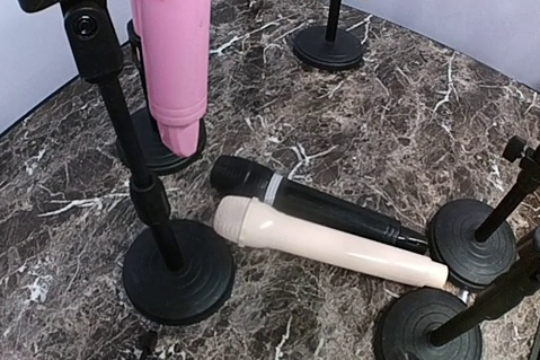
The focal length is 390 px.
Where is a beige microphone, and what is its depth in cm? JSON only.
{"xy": [246, 222], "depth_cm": 34.8}
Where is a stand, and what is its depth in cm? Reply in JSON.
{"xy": [328, 47], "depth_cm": 56.7}
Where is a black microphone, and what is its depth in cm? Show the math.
Pixel: (241, 177)
Edge pixels: (212, 169), (425, 237)
Span in the image = √((425 - 212)² + (237 - 169)²) = 224 px
Actual span ≈ 22.9 cm
Depth = focal length × actual span / span in the image = 390 × 22.9 / 224 = 39.9 cm
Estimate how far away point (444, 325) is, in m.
0.275
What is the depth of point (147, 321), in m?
0.335
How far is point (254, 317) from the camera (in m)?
0.338
